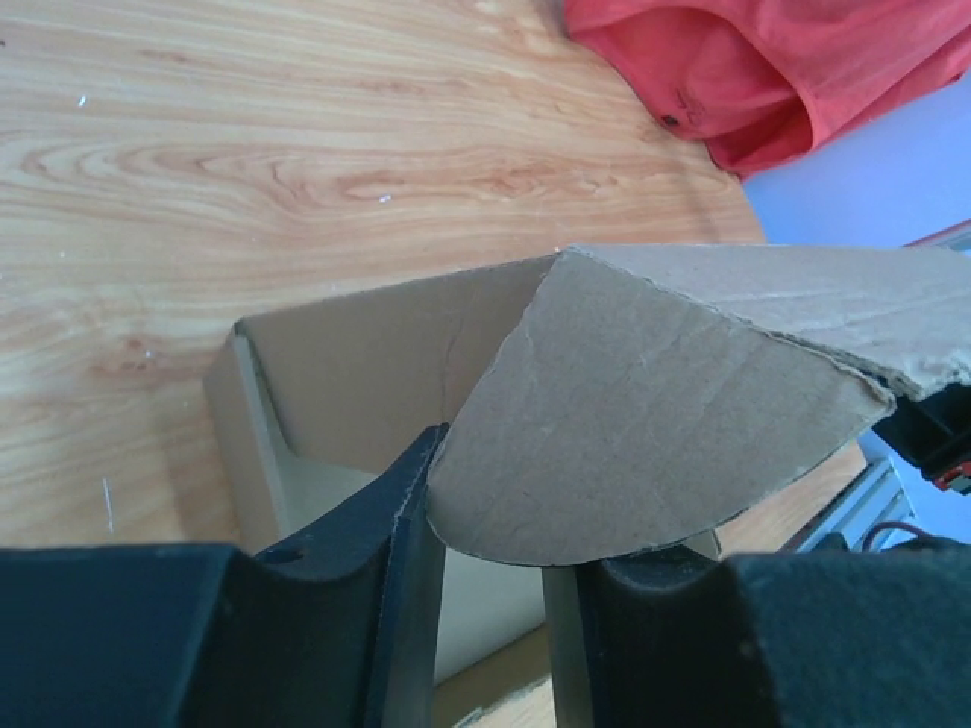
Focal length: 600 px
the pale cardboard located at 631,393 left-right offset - 2cm right.
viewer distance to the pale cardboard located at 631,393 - 9cm.
